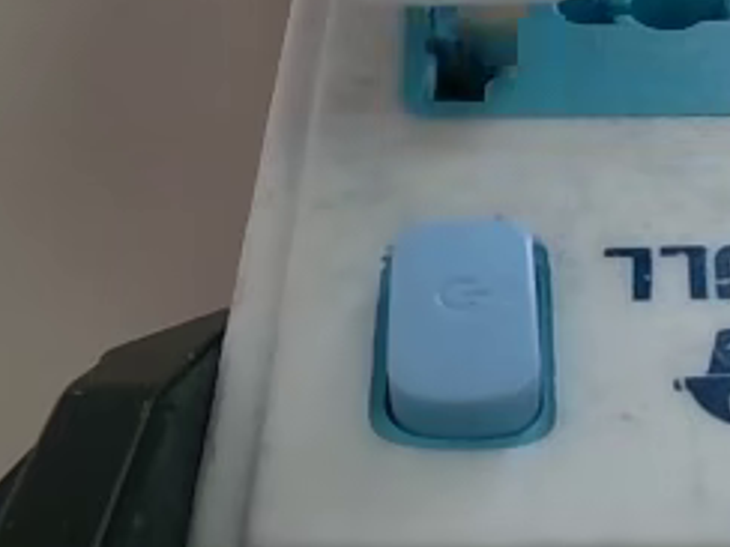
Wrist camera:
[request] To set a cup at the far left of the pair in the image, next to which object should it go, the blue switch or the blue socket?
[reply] the blue switch
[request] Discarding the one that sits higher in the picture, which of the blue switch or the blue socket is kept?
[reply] the blue switch
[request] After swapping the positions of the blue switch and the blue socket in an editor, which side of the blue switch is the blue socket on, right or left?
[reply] left
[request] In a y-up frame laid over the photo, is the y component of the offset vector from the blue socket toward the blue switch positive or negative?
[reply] negative
